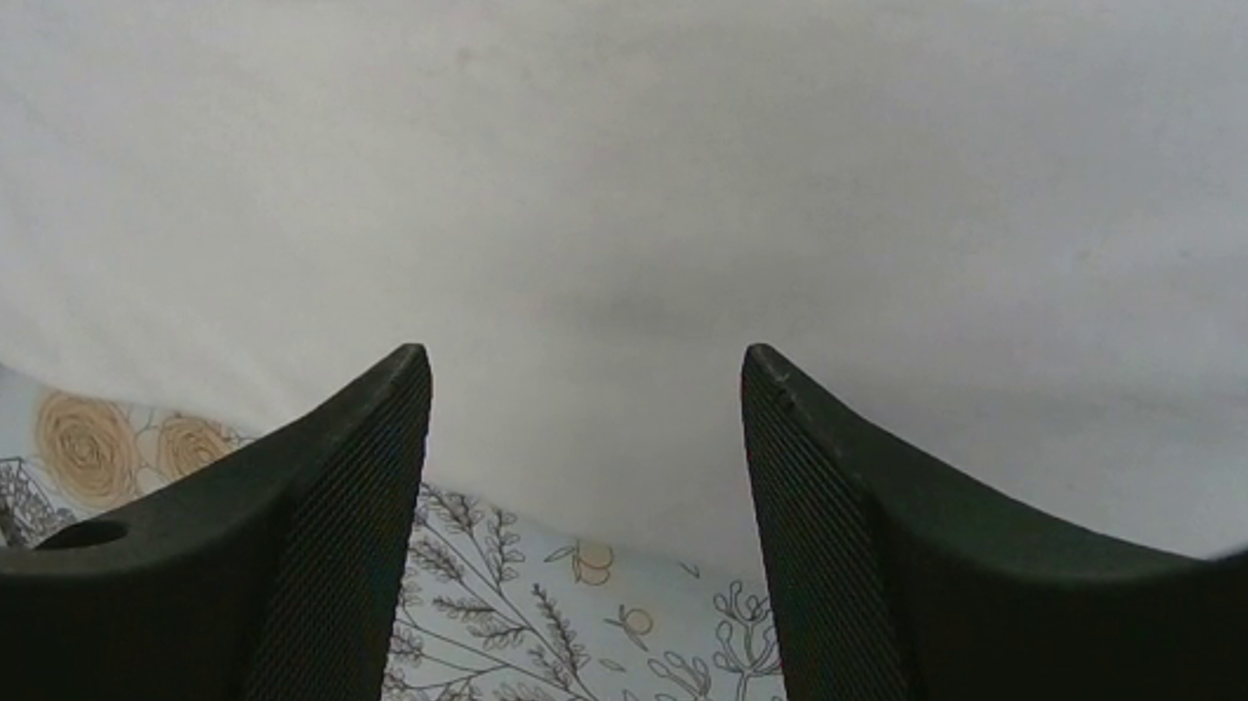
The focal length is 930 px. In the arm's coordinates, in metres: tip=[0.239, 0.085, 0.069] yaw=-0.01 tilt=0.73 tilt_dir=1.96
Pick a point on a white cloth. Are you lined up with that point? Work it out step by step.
White cloth: at (587, 34)
Going straight down, the gripper lands at: (674, 279)
Offset right in the picture ≈ -0.020 m
Offset up in the picture ≈ 0.053 m
Picture right, in the arm's axes = (cos(yaw), sin(yaw)) = (cos(-0.01), sin(-0.01)) = (1.000, -0.010)
Picture up, in the arm's axes = (-sin(yaw), cos(yaw)) = (0.010, 1.000)
Move = offset right · picture right + offset up · picture up = -0.020 · (1.000, -0.010) + 0.053 · (0.010, 1.000) = (-0.019, 0.053) m
Target = tip + move = (0.239, 0.085) + (-0.019, 0.053) = (0.220, 0.138) m
Length of the move = √((-0.019)² + 0.053²) = 0.056 m
Lined up (within 0.02 m)? 0.056 ≥ 0.02, so no
